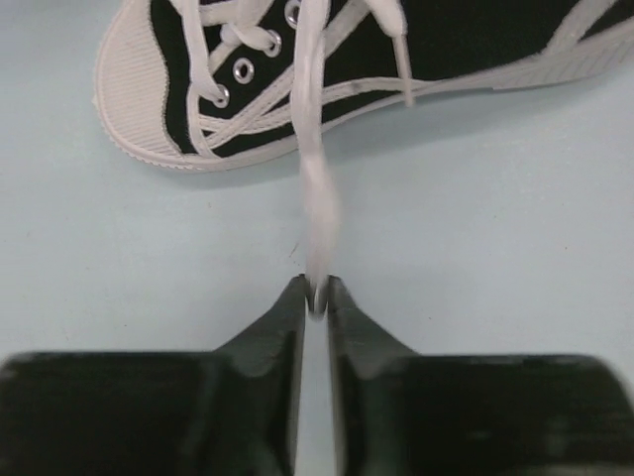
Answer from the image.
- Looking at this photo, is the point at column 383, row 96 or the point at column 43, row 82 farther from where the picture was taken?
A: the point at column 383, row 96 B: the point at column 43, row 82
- B
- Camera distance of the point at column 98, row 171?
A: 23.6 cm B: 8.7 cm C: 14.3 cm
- A
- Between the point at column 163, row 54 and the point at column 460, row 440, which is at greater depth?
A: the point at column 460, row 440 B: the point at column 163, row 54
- B
